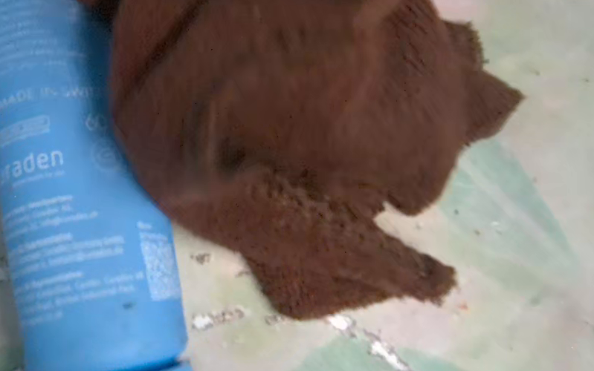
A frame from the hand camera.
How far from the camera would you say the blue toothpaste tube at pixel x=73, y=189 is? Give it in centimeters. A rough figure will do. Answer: Depth: 8 centimeters.
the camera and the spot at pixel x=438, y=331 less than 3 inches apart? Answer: no
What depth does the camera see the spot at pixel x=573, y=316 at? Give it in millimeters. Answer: Its depth is about 140 millimeters.
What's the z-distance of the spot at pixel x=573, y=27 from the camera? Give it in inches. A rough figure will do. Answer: It's 6 inches away.
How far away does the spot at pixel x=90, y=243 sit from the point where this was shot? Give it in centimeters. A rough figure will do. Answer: Around 8 centimeters.
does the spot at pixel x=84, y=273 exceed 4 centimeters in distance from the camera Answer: yes
